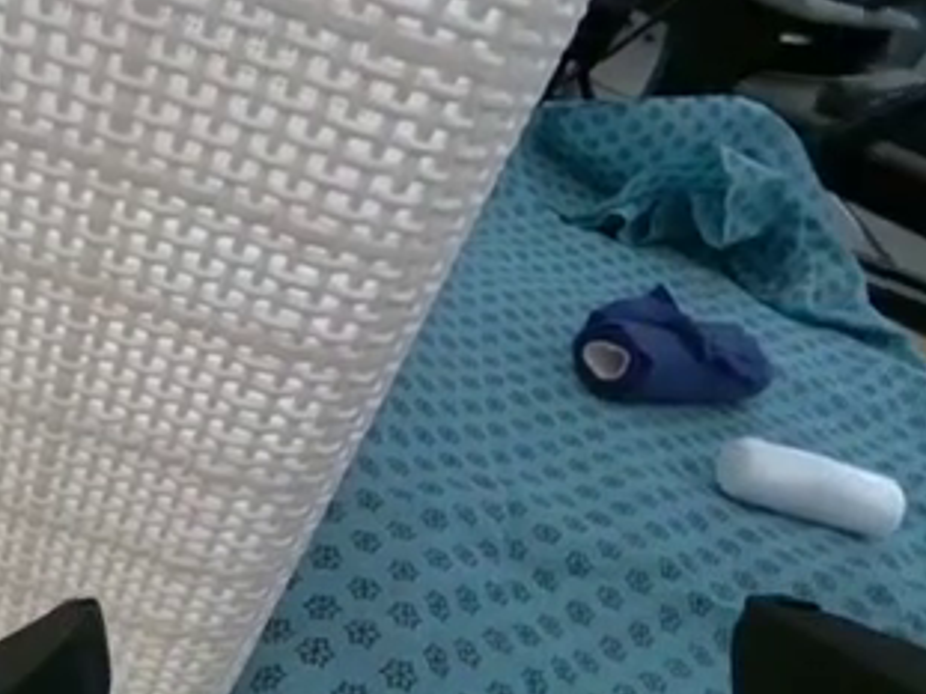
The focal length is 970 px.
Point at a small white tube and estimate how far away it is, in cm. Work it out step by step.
Location: (796, 481)
Edges: (717, 461), (904, 513)
Span in the image = √((904 − 717)² + (513 − 461)²) = 194 px
Physical span ≈ 8.3 cm
Depth = focal length × physical span ÷ span in the image = 970 × 8.3 ÷ 194 = 41.5 cm
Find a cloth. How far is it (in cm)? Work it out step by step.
Location: (677, 358)
Edges: (671, 399), (674, 301)
Span in the image = √((674 − 671)² + (399 − 301)²) = 98 px
Physical span ≈ 4.7 cm
Depth = focal length × physical span ÷ span in the image = 970 × 4.7 ÷ 98 = 46.5 cm
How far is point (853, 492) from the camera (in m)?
0.401
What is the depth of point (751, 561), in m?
0.364
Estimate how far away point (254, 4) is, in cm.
11.4
